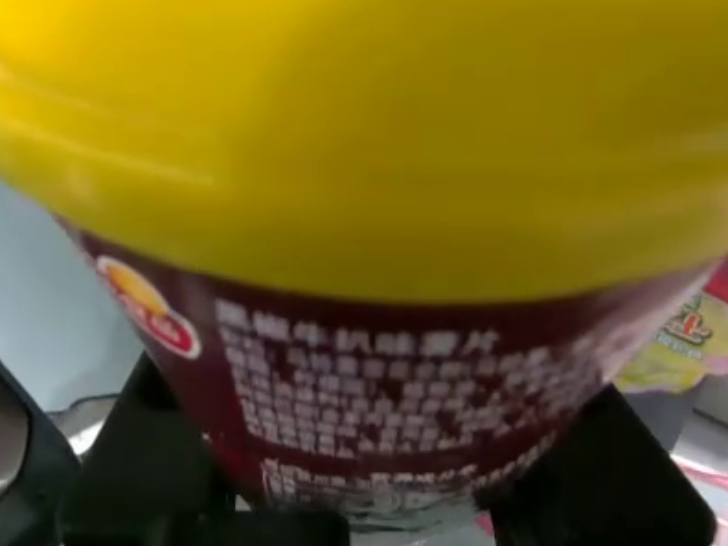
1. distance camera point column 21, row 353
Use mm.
Estimated at 1124 millimetres.
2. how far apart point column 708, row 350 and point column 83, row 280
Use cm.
113.3 centimetres
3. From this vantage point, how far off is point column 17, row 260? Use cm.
The camera is 123.2 centimetres from point column 17, row 260.
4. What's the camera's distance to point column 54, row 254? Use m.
Looks like 1.256 metres.
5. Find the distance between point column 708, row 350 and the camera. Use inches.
That's 20.7 inches.
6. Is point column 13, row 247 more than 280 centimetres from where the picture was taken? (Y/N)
N
